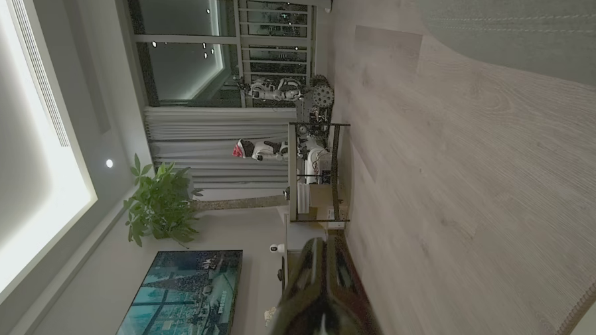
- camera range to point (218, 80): 3.90 m
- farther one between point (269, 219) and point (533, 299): point (269, 219)
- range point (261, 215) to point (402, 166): 2.15 m
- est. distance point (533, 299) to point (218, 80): 3.78 m
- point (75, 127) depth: 3.27 m
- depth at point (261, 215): 3.28 m
